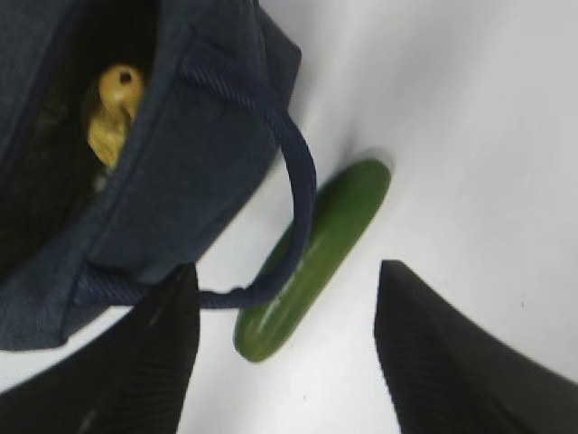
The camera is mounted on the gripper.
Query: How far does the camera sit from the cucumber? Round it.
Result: 12 in.
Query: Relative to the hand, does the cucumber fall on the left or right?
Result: Right.
